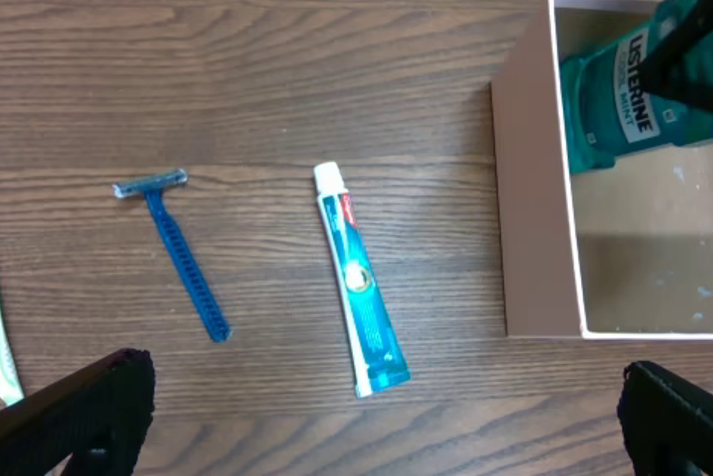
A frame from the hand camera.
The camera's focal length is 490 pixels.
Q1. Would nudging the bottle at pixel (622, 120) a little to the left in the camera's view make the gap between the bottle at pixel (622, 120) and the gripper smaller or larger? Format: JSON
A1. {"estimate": "smaller"}

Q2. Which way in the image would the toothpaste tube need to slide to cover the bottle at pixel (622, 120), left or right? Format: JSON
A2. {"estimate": "right"}

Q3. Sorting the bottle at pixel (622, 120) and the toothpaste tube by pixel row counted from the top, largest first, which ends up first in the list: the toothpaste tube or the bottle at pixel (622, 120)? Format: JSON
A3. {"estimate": "the toothpaste tube"}

